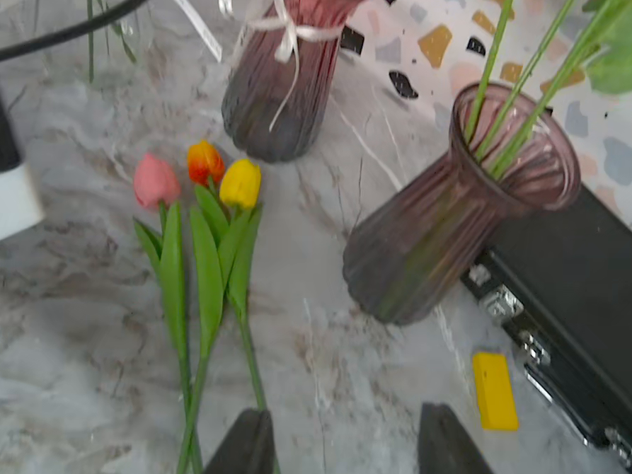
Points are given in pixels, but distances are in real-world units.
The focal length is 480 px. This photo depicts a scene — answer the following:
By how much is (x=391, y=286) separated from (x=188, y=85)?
11.47 inches

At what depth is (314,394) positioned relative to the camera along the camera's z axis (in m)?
0.412

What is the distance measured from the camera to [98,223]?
41.4 centimetres

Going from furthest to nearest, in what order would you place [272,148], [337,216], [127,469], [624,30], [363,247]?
[337,216] → [272,148] → [363,247] → [127,469] → [624,30]

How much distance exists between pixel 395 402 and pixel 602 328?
0.686 ft

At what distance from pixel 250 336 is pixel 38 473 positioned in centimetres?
15.5

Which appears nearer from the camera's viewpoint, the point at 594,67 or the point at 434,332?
the point at 594,67

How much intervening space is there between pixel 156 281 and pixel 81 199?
9.4cm

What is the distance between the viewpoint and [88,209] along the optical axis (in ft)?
1.367

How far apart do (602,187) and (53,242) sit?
585 mm

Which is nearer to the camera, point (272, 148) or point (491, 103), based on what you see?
point (491, 103)

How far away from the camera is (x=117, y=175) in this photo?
0.437 meters

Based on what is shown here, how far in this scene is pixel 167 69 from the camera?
50.5 centimetres

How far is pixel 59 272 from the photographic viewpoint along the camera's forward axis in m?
0.389

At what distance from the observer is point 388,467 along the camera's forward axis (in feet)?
1.336

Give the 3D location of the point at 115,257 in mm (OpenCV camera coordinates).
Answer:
(-161, 12, 406)

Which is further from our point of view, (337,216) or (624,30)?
(337,216)

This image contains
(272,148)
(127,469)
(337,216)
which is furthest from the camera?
(337,216)

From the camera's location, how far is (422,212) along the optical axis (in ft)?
1.187

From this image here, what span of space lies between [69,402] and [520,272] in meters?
0.379

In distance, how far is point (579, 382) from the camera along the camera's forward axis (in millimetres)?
441

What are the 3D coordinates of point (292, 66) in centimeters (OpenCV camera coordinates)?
(-1.9, -13.5, 38.6)

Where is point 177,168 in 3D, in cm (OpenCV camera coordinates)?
(-13.0, -6.3, 45.8)
